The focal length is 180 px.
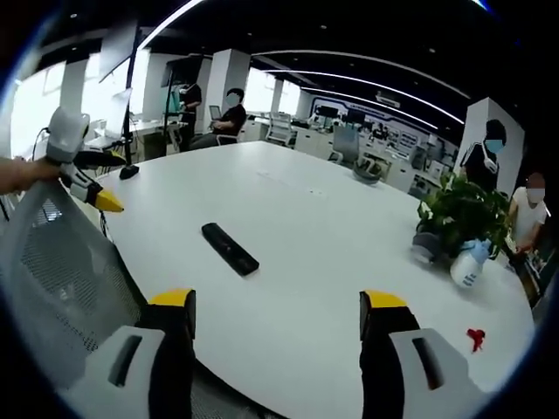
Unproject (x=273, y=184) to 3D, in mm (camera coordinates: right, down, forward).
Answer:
(-16, -87, 652)

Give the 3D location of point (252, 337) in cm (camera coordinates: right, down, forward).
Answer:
(-3.4, 17.3, 20.2)

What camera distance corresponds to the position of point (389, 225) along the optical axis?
20.99 inches

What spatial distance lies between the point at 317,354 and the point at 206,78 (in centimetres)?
527.6

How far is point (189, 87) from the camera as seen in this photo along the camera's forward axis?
2033 millimetres

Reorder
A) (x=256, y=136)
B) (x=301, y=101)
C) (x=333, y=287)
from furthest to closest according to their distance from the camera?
(x=301, y=101), (x=256, y=136), (x=333, y=287)

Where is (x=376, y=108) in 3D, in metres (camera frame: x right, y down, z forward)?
(3.178, -3.234, 4.666)

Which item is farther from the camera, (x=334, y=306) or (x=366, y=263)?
(x=366, y=263)

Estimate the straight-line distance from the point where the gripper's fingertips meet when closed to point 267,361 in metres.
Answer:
0.148

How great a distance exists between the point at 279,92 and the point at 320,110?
1.597 meters

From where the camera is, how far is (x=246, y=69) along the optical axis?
3.794 meters

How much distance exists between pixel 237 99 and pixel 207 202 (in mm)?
2575

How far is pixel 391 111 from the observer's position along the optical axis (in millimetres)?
4425

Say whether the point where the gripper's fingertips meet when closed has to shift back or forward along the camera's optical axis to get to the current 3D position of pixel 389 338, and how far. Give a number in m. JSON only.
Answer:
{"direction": "back", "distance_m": 0.072}

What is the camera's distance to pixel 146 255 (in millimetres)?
276

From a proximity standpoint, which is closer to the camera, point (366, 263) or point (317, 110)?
point (366, 263)

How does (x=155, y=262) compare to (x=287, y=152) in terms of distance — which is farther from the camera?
(x=287, y=152)

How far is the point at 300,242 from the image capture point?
15.69 inches

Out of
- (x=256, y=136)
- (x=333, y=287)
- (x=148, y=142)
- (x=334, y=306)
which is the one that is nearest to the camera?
(x=334, y=306)

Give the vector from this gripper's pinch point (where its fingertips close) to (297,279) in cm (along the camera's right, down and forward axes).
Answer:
(2.2, 6.9, 17.9)

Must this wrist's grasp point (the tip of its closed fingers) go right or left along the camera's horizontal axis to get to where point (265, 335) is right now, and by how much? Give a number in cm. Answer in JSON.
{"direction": "left", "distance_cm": 2.8}

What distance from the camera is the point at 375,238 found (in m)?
0.455

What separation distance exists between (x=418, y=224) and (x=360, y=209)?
22.4 cm

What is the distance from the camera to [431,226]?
42.8cm

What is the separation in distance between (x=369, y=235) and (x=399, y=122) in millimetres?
5992

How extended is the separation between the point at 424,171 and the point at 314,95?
4637 mm

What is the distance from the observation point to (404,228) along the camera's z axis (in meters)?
0.539
